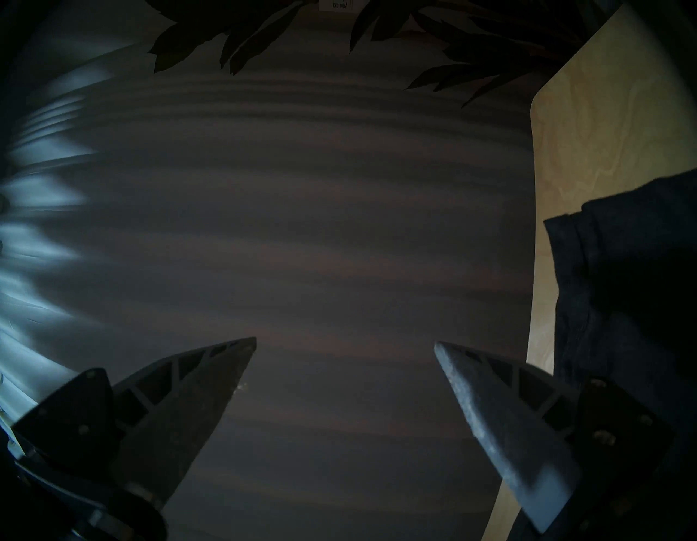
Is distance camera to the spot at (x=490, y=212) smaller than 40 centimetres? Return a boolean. False
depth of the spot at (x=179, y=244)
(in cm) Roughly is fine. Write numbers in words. Seventy-five centimetres.
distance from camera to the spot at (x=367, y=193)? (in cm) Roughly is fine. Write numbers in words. Seventy-six centimetres.
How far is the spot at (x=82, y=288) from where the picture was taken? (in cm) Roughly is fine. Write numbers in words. Seventy-five centimetres.
